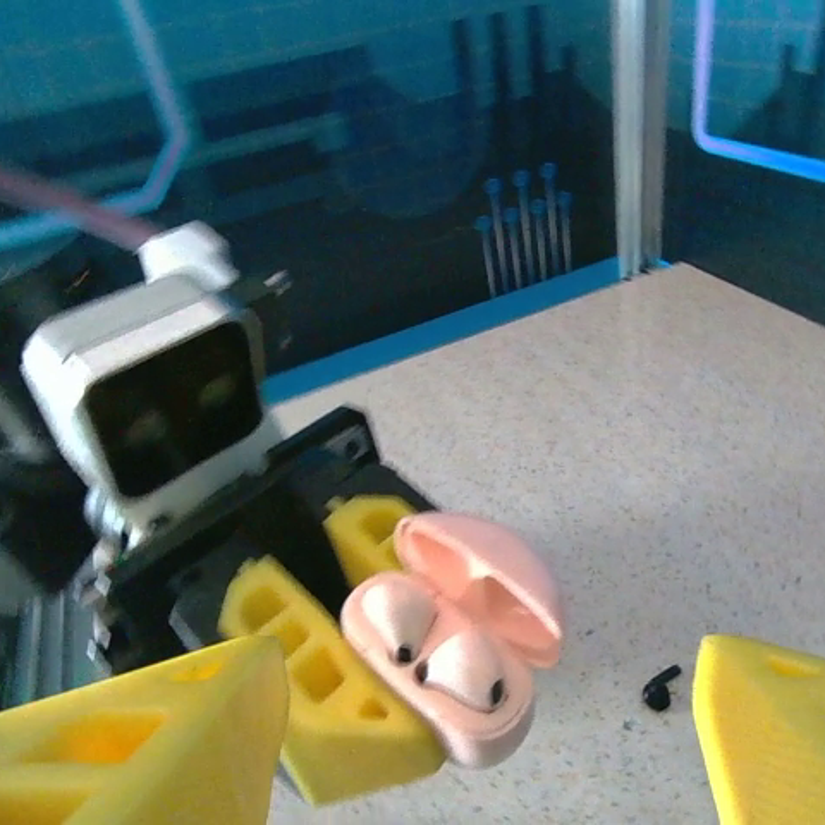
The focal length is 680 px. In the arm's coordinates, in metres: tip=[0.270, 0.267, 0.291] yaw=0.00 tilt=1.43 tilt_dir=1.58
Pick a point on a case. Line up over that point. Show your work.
Case: pixel (476, 724)
Where the gripper would land: below the image
Gap right in the image ~ -0.007 m
Gap up in the image ~ 0.019 m
Image right, in the arm's axes = (cos(yaw), sin(yaw)) = (cos(0.00), sin(0.00)) = (1.000, 0.000)
Image up, in the arm's axes = (-sin(yaw), cos(yaw)) = (0.000, 1.000)
Move = gap right * image right + gap up * image up = -0.007 * (1.000, 0.000) + 0.019 * (0.000, 1.000) = (-0.007, 0.019) m
Target = tip + move = (0.270, 0.267) + (-0.007, 0.019) = (0.263, 0.286) m
Distance to move = sqrt((-0.007)**2 + 0.019**2) = 0.02025 m
Lined up to begin with (within 0.02 m)? 0.02025 >= 0.02, so no
